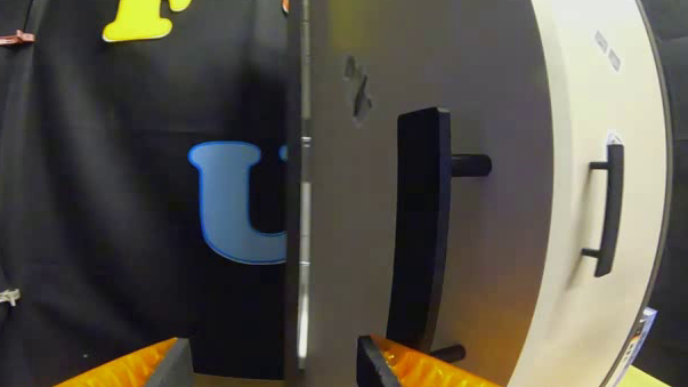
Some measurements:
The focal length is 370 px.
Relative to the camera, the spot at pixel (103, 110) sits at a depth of 68.8 centimetres.
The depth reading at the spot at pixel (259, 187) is 81.5 centimetres.
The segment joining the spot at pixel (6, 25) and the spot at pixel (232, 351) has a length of 110.8 centimetres.
